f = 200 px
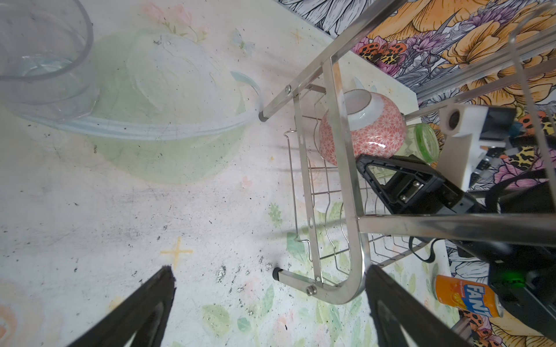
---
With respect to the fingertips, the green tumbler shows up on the right side of the frame.
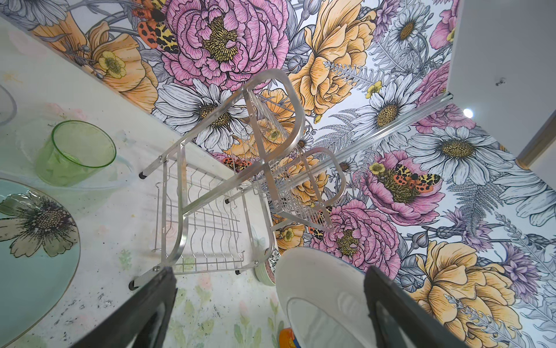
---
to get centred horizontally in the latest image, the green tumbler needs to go right.
